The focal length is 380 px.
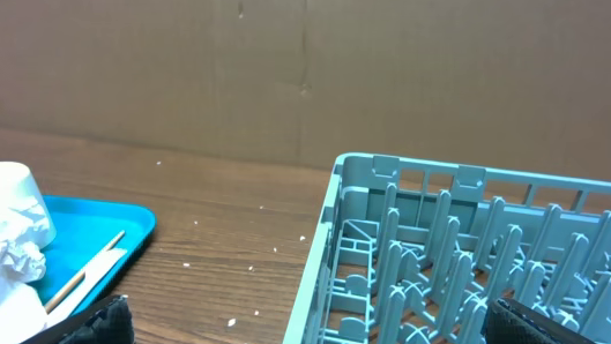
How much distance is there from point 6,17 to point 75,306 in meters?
0.60

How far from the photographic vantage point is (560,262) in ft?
1.08

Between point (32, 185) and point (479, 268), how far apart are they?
482 mm

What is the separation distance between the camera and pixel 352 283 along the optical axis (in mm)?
355

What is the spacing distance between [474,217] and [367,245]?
0.420ft

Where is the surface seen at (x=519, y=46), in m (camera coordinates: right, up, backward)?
(0.295, 0.173, -0.515)

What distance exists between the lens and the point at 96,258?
1.243 ft

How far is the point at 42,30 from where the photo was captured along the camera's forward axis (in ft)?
2.14

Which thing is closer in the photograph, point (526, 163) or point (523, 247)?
point (523, 247)

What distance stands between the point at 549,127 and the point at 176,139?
23.94 inches

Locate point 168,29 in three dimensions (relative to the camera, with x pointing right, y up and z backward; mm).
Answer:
(-220, 229, -605)

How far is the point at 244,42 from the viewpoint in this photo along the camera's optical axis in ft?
1.93

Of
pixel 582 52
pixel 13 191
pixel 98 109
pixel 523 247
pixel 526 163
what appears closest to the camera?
pixel 13 191

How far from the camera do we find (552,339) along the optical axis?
6.9 centimetres

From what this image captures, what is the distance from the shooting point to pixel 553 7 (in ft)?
1.61

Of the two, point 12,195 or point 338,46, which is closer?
point 12,195

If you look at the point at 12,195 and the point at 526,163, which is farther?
the point at 526,163

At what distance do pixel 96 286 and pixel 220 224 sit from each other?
0.519ft

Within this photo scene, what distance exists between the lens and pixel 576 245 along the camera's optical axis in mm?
313

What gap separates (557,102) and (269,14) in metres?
0.44

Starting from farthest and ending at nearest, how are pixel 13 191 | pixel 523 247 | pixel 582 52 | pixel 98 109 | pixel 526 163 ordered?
pixel 98 109
pixel 526 163
pixel 582 52
pixel 523 247
pixel 13 191

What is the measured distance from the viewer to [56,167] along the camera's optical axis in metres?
0.59

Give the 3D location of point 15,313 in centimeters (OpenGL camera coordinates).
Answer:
(-23.0, -11.3, -29.5)
